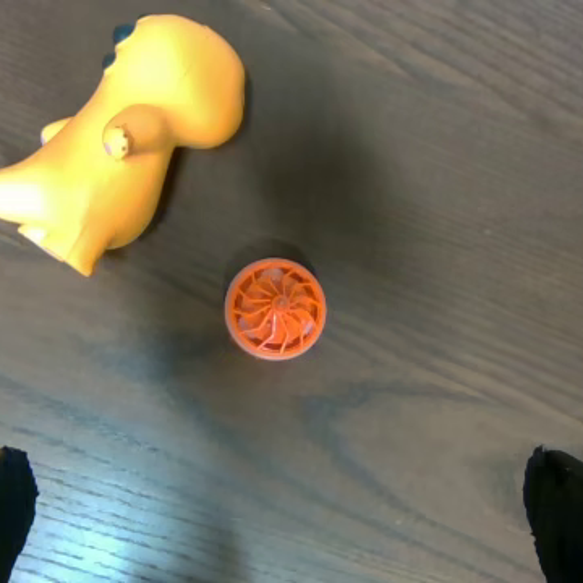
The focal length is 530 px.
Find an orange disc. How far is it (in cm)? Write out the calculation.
Location: (276, 308)
Opposite edges: (276, 258), (276, 360)
Apparent size = 360 - 258 = 102 px
Physical size ~ 5.2 cm
Depth = focal length * physical size / apparent size = 530 * 5.2 / 102 = 27.0 cm
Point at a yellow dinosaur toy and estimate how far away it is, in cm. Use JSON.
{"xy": [78, 193], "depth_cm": 22.4}
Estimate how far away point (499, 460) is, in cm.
29.5
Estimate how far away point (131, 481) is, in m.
0.26
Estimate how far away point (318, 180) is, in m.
0.31
